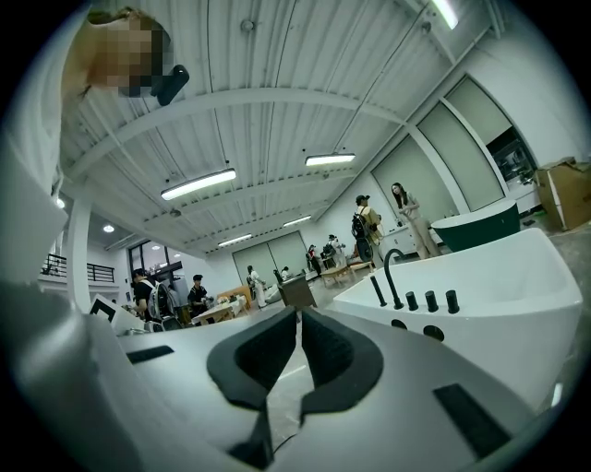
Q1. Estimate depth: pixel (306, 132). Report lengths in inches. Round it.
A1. About 81 inches

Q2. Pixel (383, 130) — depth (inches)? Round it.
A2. About 97 inches

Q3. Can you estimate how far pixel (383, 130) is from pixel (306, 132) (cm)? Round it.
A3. About 201 centimetres

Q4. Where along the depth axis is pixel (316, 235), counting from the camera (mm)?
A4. About 5808 millimetres

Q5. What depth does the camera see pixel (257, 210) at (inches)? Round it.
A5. About 162 inches

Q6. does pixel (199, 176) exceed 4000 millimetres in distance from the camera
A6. No

